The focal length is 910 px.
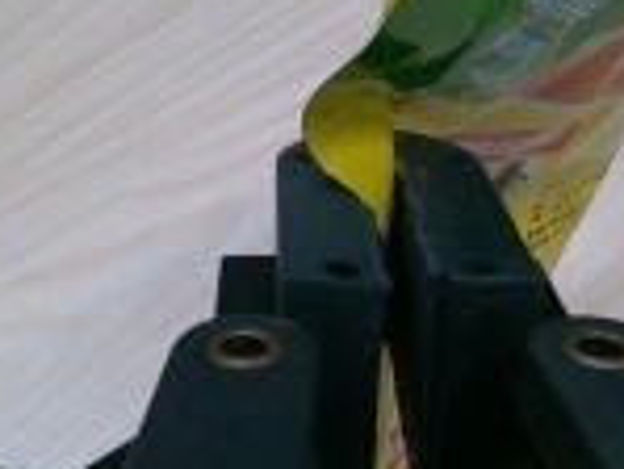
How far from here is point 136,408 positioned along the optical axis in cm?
22.8

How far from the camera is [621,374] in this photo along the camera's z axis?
0.07 meters

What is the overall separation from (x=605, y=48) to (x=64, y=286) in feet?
0.58

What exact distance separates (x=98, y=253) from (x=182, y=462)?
0.662 feet

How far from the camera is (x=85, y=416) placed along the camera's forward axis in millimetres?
227

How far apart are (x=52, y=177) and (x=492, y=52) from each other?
0.20 m

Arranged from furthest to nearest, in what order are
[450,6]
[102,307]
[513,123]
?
[102,307], [513,123], [450,6]

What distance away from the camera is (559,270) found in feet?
0.82

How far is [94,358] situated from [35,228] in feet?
0.16

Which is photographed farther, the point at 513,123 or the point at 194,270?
the point at 194,270

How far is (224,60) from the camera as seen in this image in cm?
30.4

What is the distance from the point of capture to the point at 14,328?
0.24 metres

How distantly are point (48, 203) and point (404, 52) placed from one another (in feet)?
0.62

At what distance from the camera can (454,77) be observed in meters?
0.10

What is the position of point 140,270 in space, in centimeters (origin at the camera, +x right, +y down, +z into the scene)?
(-4.8, 1.0, 25.3)

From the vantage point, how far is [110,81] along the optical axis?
298 mm

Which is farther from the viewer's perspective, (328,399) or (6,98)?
(6,98)

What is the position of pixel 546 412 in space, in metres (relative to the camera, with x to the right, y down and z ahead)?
(0.018, 0.014, 0.071)

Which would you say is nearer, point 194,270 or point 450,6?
point 450,6

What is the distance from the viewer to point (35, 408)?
22.9 cm

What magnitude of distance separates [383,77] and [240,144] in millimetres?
181

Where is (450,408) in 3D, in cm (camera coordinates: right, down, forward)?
(1.2, 1.6, 8.2)

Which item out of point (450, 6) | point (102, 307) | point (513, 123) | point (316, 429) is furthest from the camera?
point (102, 307)
